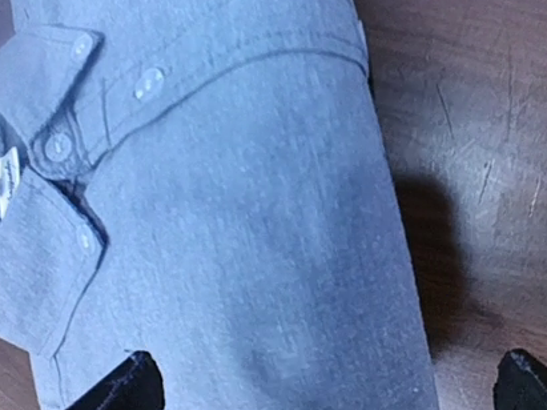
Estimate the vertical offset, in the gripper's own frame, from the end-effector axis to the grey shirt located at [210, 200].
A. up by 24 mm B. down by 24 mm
A
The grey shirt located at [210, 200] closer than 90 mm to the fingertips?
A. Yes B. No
A
